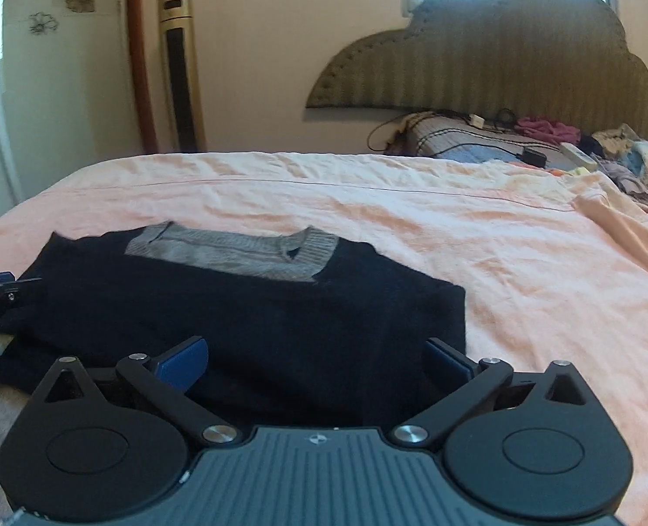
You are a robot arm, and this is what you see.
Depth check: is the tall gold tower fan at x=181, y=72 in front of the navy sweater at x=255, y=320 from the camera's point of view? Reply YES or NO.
NO
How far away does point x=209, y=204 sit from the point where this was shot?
37.2 centimeters
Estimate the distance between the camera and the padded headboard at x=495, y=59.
95.4 centimeters
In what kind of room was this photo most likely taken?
A bedroom
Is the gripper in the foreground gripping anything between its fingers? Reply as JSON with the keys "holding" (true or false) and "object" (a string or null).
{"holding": false, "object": null}
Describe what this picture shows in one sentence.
An open black gripper faces a dark garment with a grey neckline laid out on a pale peach sheet, with a padded headboard and a pile of fabrics and cables in the background.
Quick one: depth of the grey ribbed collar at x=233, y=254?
28.0 centimeters
